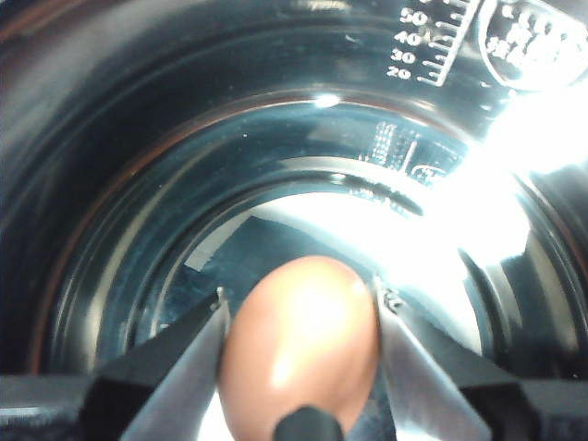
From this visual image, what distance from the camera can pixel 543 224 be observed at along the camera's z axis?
136 millimetres

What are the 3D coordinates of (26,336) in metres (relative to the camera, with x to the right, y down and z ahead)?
(-0.076, 0.033, 0.120)

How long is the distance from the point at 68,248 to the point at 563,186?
151 millimetres

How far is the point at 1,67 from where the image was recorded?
0.086 meters

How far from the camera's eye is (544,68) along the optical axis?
3.88 inches

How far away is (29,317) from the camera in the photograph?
121mm

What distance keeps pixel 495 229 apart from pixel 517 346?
0.042 metres

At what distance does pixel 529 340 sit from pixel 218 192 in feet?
0.404

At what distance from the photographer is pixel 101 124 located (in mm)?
115

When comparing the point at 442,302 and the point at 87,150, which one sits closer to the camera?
the point at 87,150

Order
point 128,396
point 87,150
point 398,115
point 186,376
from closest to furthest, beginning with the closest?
point 128,396 → point 186,376 → point 87,150 → point 398,115

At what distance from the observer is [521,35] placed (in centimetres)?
9.4

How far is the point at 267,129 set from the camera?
14.9cm

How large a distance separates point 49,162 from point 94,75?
0.083ft

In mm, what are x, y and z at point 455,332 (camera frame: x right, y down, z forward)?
(62, 43, 160)

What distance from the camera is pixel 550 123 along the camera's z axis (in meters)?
0.111

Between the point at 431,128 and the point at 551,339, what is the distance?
7.9 cm

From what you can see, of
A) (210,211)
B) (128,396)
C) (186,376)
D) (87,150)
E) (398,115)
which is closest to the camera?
(128,396)

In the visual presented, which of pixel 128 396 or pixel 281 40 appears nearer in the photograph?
pixel 128 396

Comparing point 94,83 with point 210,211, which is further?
point 210,211

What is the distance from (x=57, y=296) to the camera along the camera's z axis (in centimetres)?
13.1

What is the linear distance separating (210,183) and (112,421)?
100 mm

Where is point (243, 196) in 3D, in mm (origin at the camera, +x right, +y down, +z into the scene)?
(-20, -10, 169)
